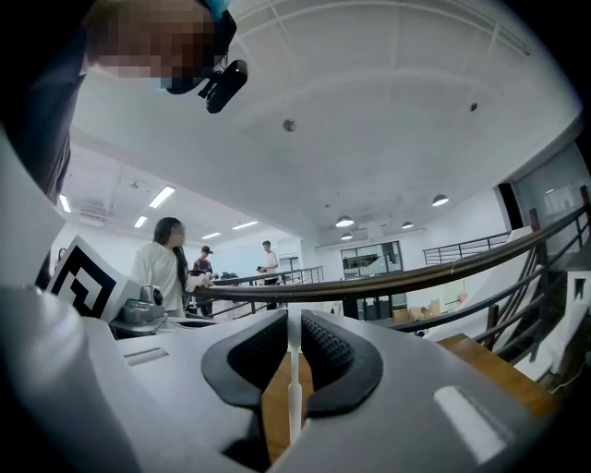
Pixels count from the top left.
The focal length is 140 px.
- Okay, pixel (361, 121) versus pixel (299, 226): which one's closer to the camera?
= pixel (361, 121)
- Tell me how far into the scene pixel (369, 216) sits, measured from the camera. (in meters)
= 5.97
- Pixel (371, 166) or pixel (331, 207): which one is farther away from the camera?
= pixel (331, 207)
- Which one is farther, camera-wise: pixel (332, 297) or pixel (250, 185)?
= pixel (250, 185)
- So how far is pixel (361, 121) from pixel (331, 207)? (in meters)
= 3.29
